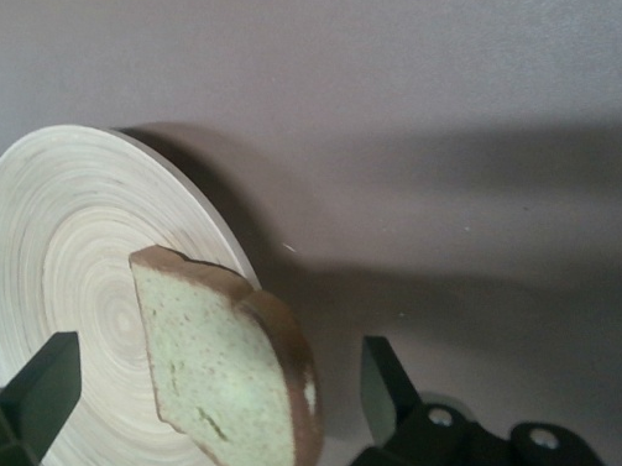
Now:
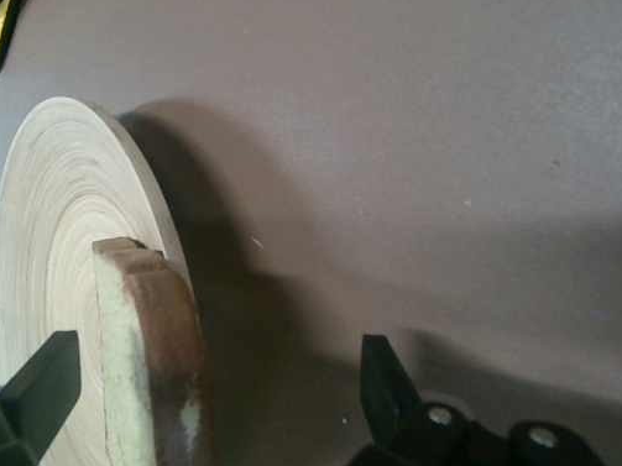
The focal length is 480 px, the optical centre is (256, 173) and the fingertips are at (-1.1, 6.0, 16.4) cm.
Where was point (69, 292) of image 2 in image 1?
[75, 289]
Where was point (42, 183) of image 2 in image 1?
[37, 193]
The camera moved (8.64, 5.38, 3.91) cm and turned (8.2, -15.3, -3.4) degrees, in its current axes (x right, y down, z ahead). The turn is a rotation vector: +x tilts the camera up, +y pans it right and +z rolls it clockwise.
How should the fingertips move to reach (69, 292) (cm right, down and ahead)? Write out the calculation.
In image 1: (75, 289)
Lens distortion: small
Corrected for the turn = (75, 289) rotated by (-8.2, 15.3, 3.4) degrees = (198, 348)
Disparity in x = 198 - 69 = 129 px
Pixels from centre = 198 - 256 = -58 px
Depth = (focal length * move right - pixels from centre * move ahead) / disparity = (480 * 8.64 - (-58) * 3.91) / 129 = (4147.2 - (-226.78)) / 129 = 4373.98 / 129 = 33.9 cm
Right of the camera = (x - centre x) * depth / focal length = (69 - 256) * 33.9 / 480 = -13.2 cm
Down from the camera = (y - centre y) * depth / focal length = (292 - 173) * 33.9 / 480 = 8.4 cm
From the fingertips = (right, down, depth) - fingertips = (-13.2, 8.4, 33.9) - (-1.1, 6.0, 16.4) = (-12.1, 2.4, 17.5) cm
Between the fingers? no
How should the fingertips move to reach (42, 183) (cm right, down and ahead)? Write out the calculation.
In image 1: (37, 193)
Lens distortion: small
Corrected for the turn = (37, 193) rotated by (-8.2, 15.3, 3.4) degrees = (174, 250)
Disparity in x = 174 - 42 = 132 px
Pixels from centre = 174 - 256 = -82 px
Depth = (focal length * move right - pixels from centre * move ahead) / disparity = (480 * 8.64 - (-82) * 3.91) / 132 = (4147.2 - (-320.62)) / 132 = 4467.82 / 132 = 33.8 cm
Right of the camera = (x - centre x) * depth / focal length = (42 - 256) * 33.8 / 480 = -15.1 cm
Down from the camera = (y - centre y) * depth / focal length = (183 - 173) * 33.8 / 480 = 0.7 cm
From the fingertips = (right, down, depth) - fingertips = (-15.1, 0.7, 33.8) - (-1.1, 6.0, 16.4) = (-14.0, -5.3, 17.4) cm
Between the fingers? no
